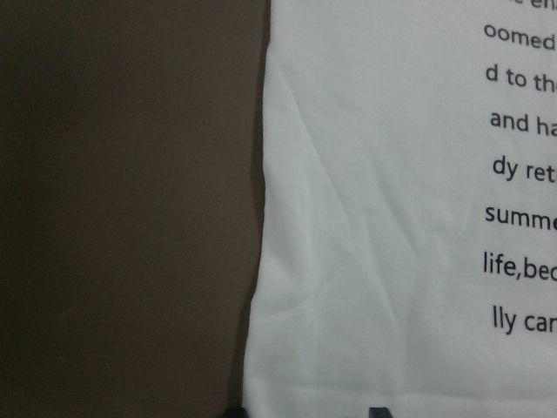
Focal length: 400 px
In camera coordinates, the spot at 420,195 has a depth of 7.1 in.
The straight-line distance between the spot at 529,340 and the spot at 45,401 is 7.8 in.
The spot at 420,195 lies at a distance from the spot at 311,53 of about 3.2 in.
